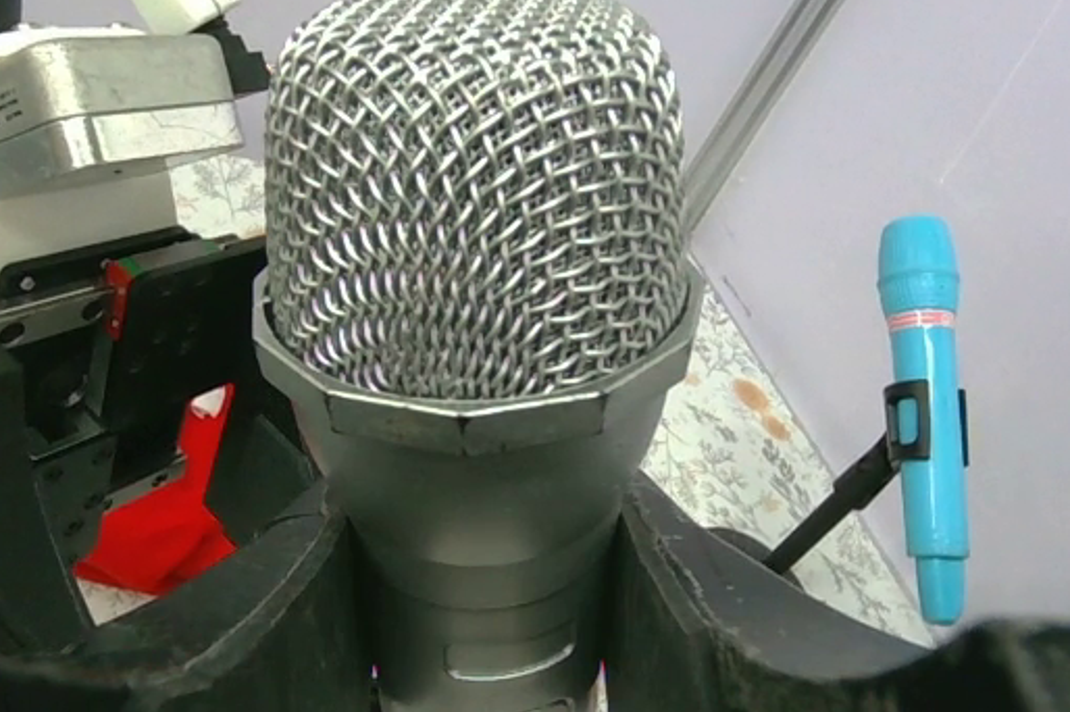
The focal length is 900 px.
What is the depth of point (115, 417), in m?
0.228
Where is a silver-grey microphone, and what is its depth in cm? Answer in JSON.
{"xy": [475, 319], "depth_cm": 8.8}
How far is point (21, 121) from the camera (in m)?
0.163
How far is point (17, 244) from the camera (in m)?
0.190
